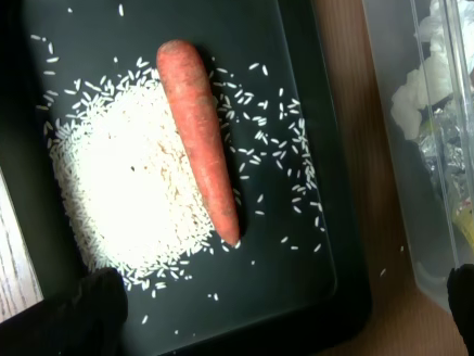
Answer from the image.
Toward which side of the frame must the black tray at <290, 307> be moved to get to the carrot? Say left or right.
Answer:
Left
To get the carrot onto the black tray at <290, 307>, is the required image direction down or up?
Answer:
Down
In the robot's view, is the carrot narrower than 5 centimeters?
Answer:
Yep
